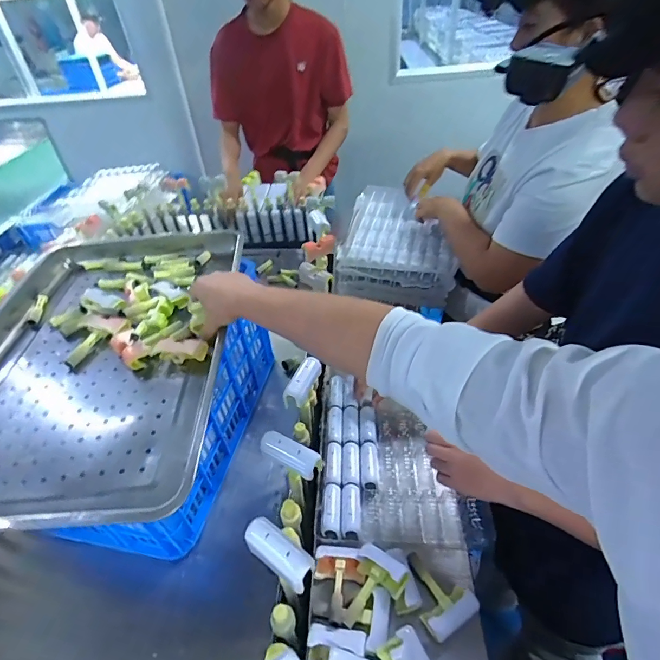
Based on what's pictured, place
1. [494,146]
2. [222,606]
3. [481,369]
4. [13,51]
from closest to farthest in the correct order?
[481,369] → [222,606] → [494,146] → [13,51]

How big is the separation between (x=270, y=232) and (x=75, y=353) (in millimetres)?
797

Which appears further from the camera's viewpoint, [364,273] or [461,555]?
[364,273]

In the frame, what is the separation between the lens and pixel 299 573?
1.308 ft

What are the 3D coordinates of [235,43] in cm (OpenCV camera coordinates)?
(-29.8, -90.7, 129.0)

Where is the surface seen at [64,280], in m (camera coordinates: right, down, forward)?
(-0.522, -0.096, 0.800)

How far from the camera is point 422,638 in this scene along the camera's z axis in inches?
21.68

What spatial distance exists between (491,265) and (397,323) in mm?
524

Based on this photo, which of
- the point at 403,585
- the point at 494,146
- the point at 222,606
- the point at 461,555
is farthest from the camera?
the point at 494,146

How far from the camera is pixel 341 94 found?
129.9 centimetres

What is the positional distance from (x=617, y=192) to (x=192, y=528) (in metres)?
0.804

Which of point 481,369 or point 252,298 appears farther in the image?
point 252,298

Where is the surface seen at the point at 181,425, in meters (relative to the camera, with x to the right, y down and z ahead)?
(-0.191, 0.122, 0.524)

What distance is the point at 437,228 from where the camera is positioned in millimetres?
1040

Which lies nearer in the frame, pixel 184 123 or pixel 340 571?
pixel 340 571

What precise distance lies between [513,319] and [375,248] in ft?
1.320

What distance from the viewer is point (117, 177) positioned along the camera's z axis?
1.367 metres

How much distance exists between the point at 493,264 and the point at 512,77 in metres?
0.523

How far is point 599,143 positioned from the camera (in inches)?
27.16

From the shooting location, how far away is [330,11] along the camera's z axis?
2.059m

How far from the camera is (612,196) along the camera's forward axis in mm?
561

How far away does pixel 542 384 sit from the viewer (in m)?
0.261

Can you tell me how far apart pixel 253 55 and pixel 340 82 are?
0.301 m
